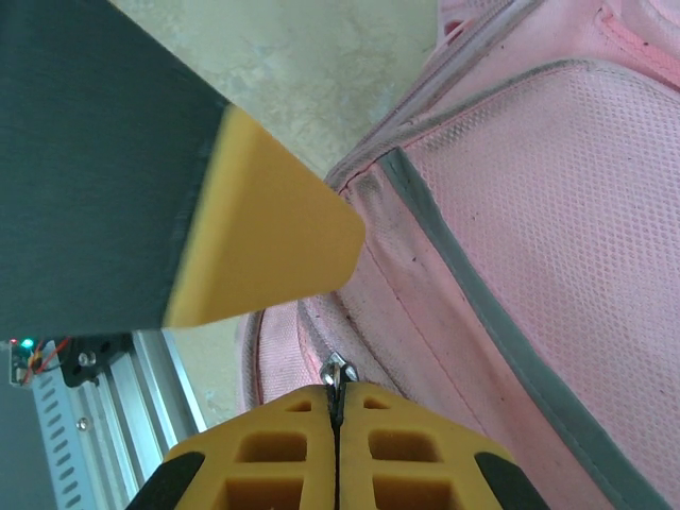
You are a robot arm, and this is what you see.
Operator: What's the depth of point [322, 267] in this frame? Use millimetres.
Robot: ~81 mm.
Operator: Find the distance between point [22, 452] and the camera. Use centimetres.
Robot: ~35.3 cm.
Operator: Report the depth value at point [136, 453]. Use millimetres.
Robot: ~301 mm.
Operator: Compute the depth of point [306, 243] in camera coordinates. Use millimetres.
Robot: ~74 mm.
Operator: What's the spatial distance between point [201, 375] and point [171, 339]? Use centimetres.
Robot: ~4.0 cm.
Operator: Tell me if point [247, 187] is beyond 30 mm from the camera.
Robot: Yes.
